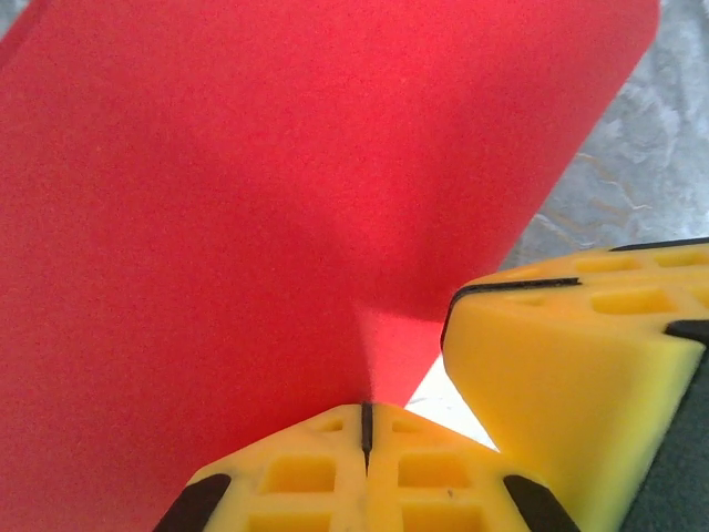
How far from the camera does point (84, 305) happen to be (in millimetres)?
67

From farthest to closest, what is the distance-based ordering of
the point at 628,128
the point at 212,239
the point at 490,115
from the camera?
the point at 628,128, the point at 490,115, the point at 212,239

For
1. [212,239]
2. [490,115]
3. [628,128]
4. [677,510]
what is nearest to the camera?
[677,510]

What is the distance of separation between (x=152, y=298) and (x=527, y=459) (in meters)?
0.064

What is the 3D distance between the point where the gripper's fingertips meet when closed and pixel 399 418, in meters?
0.014

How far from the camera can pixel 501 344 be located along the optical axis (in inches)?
2.75

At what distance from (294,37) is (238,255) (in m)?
0.038

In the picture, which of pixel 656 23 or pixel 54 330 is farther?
pixel 656 23

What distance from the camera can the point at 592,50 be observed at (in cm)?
10.6

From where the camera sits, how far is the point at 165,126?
0.215 ft

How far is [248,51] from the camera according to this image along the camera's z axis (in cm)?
6.8

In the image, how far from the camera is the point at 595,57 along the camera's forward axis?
0.351 ft

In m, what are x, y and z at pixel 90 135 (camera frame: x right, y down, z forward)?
(-0.039, -0.019, 0.061)

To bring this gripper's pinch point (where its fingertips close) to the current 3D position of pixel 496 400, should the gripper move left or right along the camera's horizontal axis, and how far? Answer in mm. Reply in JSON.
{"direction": "right", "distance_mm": 21}

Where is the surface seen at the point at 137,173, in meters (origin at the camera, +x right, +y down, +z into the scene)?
(-0.034, -0.014, 0.065)

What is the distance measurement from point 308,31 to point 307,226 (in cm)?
3.3

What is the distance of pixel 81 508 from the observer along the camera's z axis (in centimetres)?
7.5

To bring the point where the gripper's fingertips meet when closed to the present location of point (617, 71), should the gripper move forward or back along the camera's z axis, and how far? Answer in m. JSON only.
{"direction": "forward", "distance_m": 0.020}

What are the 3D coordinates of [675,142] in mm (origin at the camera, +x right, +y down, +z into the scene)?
(99, -39, 135)

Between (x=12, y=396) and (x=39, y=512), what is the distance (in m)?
0.022

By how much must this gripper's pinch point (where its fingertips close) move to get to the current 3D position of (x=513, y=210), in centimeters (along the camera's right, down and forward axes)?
(3.7, -4.9, 1.4)

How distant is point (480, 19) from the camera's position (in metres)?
0.087

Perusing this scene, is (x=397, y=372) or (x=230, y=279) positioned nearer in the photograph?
(x=230, y=279)

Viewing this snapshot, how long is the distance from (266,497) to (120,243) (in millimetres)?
43

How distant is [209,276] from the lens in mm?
75

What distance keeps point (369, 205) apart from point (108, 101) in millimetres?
47

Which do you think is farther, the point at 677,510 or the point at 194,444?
the point at 194,444
